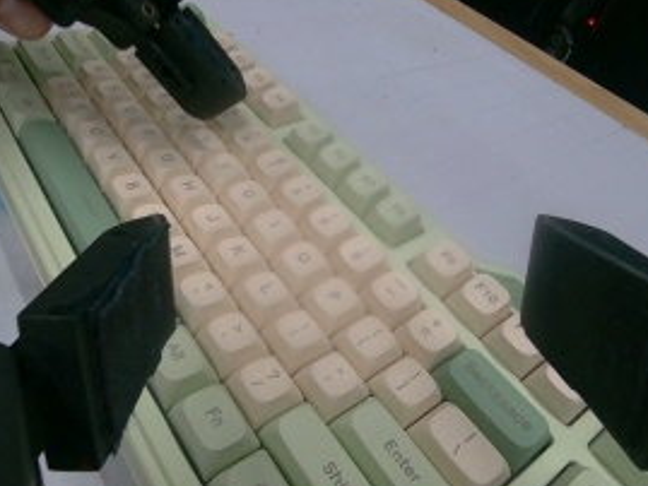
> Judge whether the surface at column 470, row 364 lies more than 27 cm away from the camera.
no
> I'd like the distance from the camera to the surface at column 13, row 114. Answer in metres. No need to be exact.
roughly 0.22 m
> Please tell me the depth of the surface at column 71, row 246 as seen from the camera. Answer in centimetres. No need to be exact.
roughly 18 cm
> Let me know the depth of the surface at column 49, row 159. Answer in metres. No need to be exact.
roughly 0.20 m
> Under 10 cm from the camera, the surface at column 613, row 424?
yes
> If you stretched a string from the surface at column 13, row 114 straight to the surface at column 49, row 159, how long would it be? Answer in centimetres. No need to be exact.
roughly 4 cm
